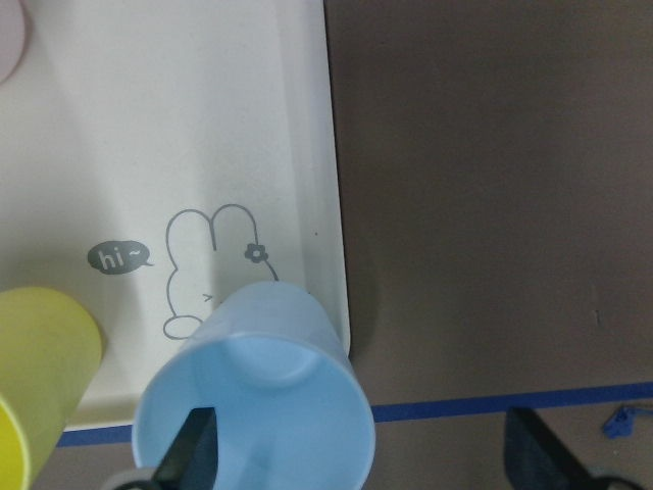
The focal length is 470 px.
TCP aim correction toward the cup at <51, 344> - 11.8 centimetres left, 1.8 centimetres up
the tray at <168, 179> left/right of gripper - Left
the cup at <51, 344> approach depth from the fingertips - 2.0 centimetres
tool tip to the tray along axis - 5.9 centimetres
